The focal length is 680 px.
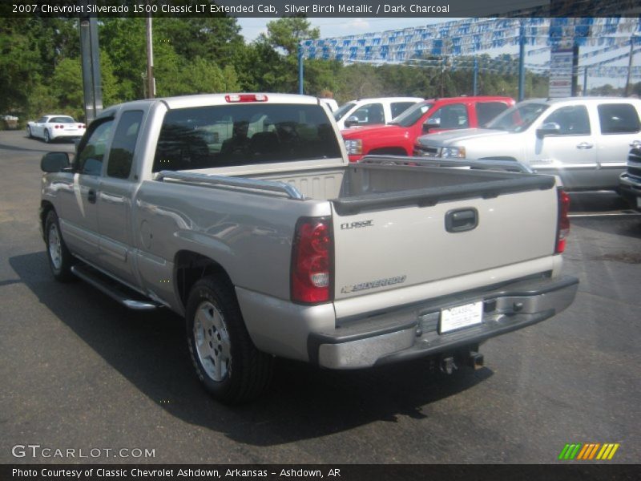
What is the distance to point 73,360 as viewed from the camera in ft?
16.3

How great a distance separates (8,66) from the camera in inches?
1954

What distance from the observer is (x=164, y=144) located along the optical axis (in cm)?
506

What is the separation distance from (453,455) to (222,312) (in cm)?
151

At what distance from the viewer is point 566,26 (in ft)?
58.8

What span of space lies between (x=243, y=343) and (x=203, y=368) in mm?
600

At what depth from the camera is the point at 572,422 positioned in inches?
153

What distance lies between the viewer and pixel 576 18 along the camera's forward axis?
18016 millimetres

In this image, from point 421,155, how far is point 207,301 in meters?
8.09

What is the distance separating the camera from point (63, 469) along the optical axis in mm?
3480

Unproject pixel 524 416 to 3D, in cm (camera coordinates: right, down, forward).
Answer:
(119, 102, 397)

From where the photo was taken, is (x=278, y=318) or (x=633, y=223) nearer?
(x=278, y=318)

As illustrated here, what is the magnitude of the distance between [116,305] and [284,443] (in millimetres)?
3169

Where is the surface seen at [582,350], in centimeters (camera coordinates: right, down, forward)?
(193, 81, 503)

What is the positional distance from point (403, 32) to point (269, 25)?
22.4 m

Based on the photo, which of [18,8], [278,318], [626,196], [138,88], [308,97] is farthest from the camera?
[138,88]

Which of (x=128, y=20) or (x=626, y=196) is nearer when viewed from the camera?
(x=626, y=196)

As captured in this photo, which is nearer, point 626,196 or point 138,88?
point 626,196

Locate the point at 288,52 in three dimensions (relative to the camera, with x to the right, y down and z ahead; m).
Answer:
(-2.12, -12.29, 44.56)

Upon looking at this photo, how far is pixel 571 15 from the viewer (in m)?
20.2

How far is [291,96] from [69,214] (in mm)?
2425

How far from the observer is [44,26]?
58.6 meters

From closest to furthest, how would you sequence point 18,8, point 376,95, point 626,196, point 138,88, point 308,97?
point 308,97
point 626,196
point 18,8
point 138,88
point 376,95
